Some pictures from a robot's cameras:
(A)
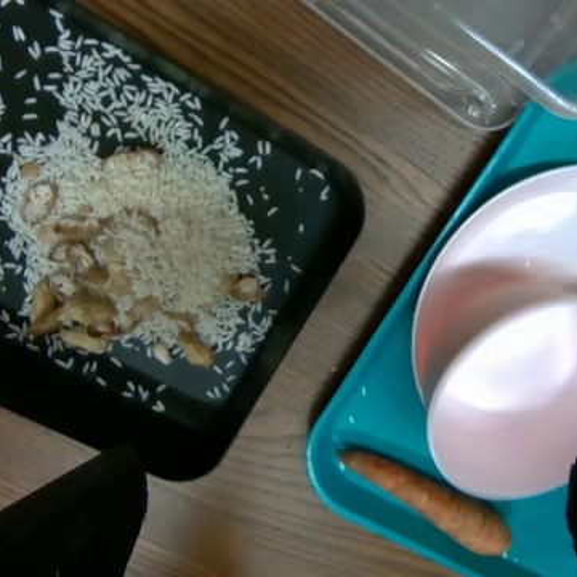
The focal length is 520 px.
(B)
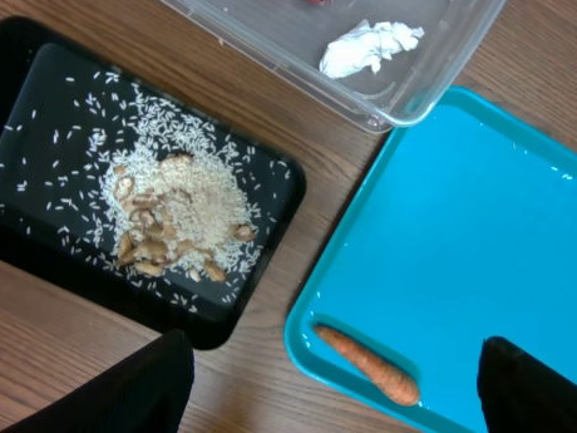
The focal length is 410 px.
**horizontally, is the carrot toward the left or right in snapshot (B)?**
right

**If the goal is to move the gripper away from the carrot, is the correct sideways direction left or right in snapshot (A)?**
left

